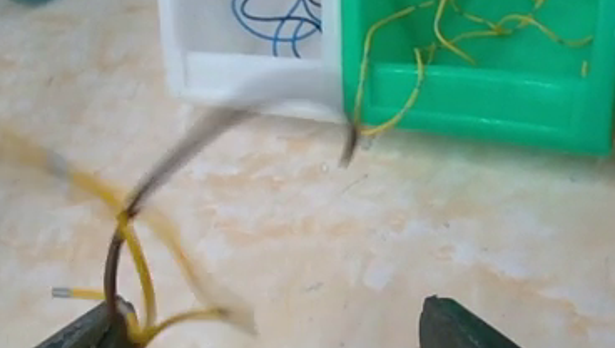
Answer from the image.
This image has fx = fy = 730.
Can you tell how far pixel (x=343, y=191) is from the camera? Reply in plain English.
Somewhere near 35.5 cm.
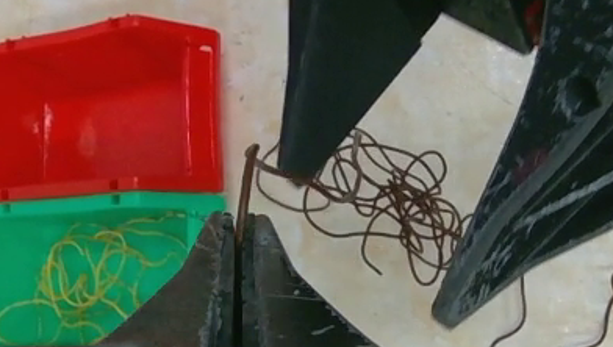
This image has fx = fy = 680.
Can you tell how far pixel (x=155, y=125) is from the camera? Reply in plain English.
Somewhere near 52.0 cm.
